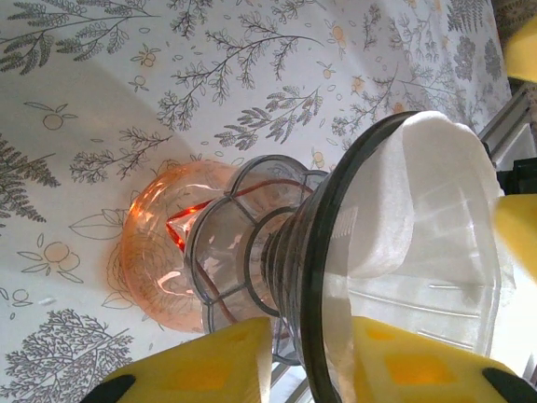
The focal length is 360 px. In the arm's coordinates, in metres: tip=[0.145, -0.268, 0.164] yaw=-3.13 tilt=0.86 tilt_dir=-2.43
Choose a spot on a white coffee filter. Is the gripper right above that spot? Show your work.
White coffee filter: pixel (429, 190)
Where the gripper would land: (308, 333)
Gap right in the picture ≈ 0.063 m
Gap up in the picture ≈ 0.039 m
Picture right, in the arm's axes = (cos(yaw), sin(yaw)) = (cos(-3.13), sin(-3.13)) = (-1.000, -0.012)
Picture up, in the arm's axes = (-sin(yaw), cos(yaw)) = (0.012, -1.000)
Move = gap right * picture right + gap up * picture up = 0.063 * (-1.000, -0.012) + 0.039 * (0.012, -1.000) = (-0.063, -0.040) m
Target = tip + move = (0.145, -0.268) + (-0.063, -0.040) = (0.082, -0.308) m
Distance to move = sqrt((-0.063)^2 + (-0.040)^2) = 0.075 m
Lined up (within 0.02 m)? 0.075 >= 0.02, so no
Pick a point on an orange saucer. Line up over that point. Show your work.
Orange saucer: pixel (154, 247)
Where the gripper would land: (308, 333)
Gap right in the picture ≈ 0.012 m, after correcting for the viewing angle (in raw pixels, the point is left of the landing spot)
Gap up in the picture ≈ 0.014 m
Picture right, in the arm's axes = (cos(yaw), sin(yaw)) = (cos(-3.13), sin(-3.13)) = (-1.000, -0.012)
Picture up, in the arm's axes = (-sin(yaw), cos(yaw)) = (0.012, -1.000)
Move = gap right * picture right + gap up * picture up = 0.012 * (-1.000, -0.012) + 0.014 * (0.012, -1.000) = (-0.012, -0.014) m
Target = tip + move = (0.145, -0.268) + (-0.012, -0.014) = (0.133, -0.282) m
Distance to move = sqrt((-0.012)^2 + (-0.014)^2) = 0.018 m
Lined up to begin with (within 0.02 m)? 0.018 < 0.02, so yes
